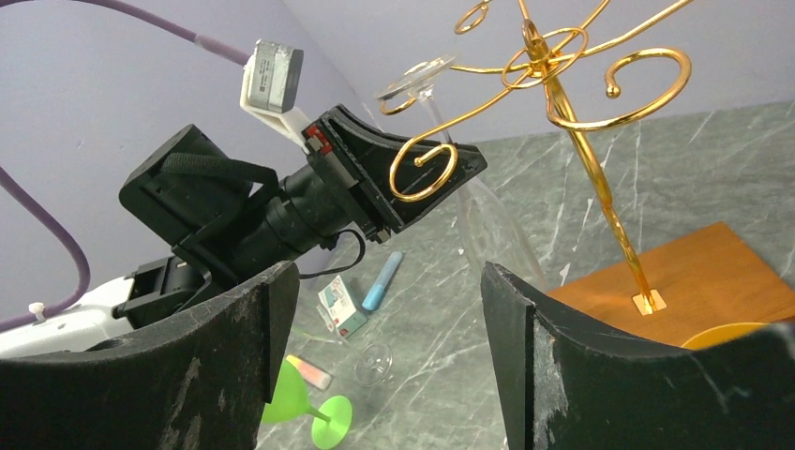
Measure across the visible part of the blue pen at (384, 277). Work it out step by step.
Physical size ≈ 12.3 cm
Opposite edges: (367, 310), (399, 251)
Size in the image = √((399 - 367)² + (310 - 251)²) = 67 px
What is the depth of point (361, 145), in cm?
28.3
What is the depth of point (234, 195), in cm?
29.6
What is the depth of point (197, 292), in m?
0.295
